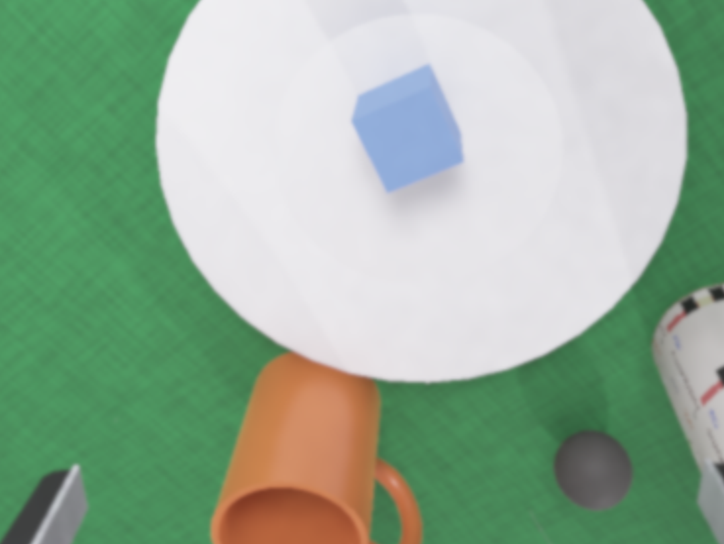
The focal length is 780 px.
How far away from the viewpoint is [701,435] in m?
0.321

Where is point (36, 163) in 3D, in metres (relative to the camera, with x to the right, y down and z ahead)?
(-0.155, -0.052, 0.368)

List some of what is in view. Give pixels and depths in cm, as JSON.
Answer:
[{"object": "plate", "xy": [517, 97], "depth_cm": 32.8}, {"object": "ball", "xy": [593, 470], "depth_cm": 39.2}, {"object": "mug", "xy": [316, 452], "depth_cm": 34.8}, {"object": "block", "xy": [409, 128], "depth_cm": 30.4}]

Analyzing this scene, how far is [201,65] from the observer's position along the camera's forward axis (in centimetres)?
32.1

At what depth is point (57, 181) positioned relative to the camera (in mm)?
372

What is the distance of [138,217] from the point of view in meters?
0.378

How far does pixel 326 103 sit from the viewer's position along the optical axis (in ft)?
1.104

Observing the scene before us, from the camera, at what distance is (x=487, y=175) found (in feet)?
1.142

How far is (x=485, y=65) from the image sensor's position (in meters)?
0.323

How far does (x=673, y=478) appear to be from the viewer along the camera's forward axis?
17.17 inches

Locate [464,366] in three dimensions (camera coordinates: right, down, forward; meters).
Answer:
(0.051, 0.046, 0.387)
